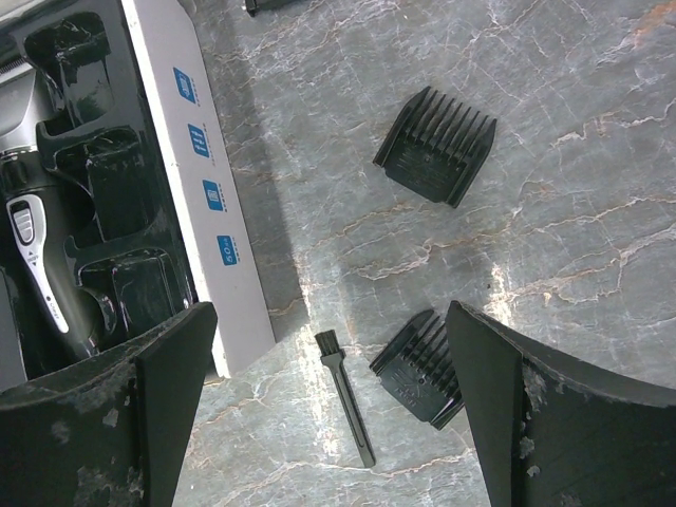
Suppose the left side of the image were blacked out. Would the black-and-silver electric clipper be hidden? yes
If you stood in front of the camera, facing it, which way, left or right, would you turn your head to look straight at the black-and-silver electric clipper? right
